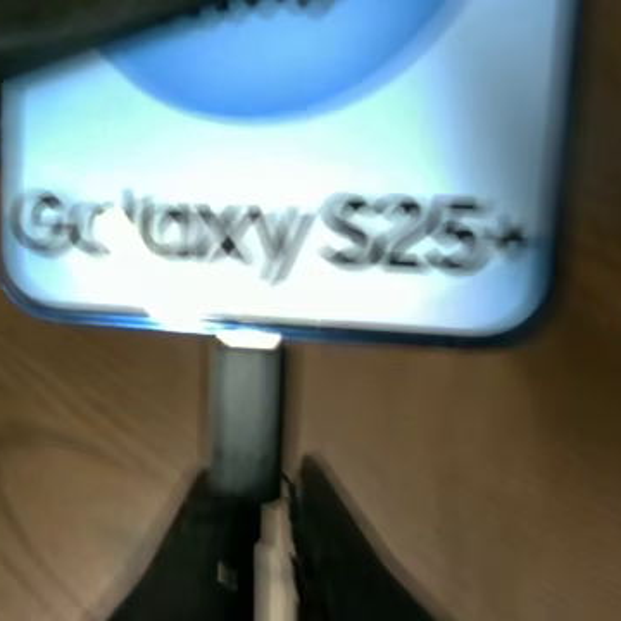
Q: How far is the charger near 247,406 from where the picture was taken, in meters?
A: 0.081
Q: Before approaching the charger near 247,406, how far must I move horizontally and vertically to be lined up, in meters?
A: 0.000 right; 0.025 up
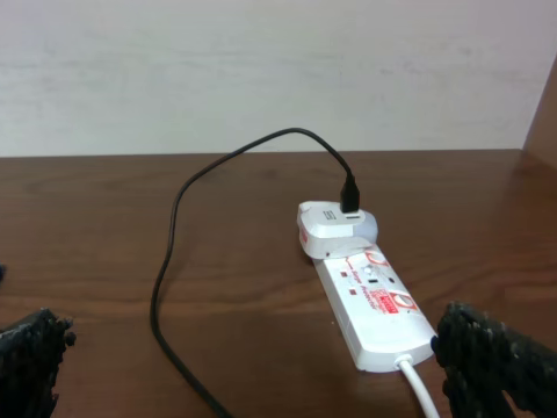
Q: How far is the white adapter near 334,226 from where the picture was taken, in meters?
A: 0.343
